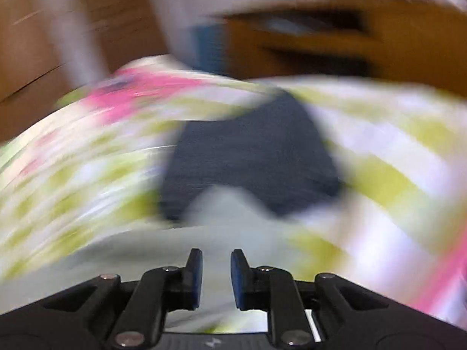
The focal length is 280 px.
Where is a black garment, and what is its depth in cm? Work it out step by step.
Position in the image: (270, 152)
Edge pixels: (160, 194), (321, 139)
Size in pixels = √((321 - 160)² + (194 - 139)²) = 170 px
Physical size ≈ 18.5 cm
Depth = focal length · physical size / size in pixels = 280 · 18.5 / 170 = 30.5 cm
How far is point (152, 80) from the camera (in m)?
0.941
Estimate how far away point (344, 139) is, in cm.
29.0
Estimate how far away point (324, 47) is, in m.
0.810
